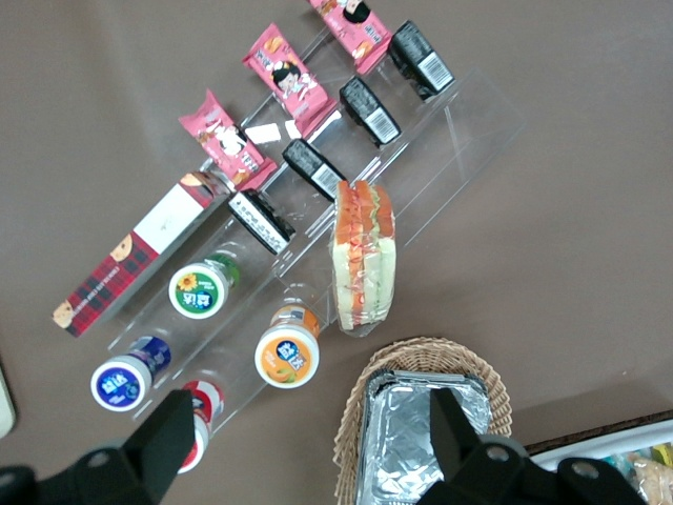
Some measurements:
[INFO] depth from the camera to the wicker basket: 21.6 in
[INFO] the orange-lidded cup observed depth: 13.6 in
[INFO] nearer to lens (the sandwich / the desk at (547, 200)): The sandwich
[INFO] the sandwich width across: 2.0 in
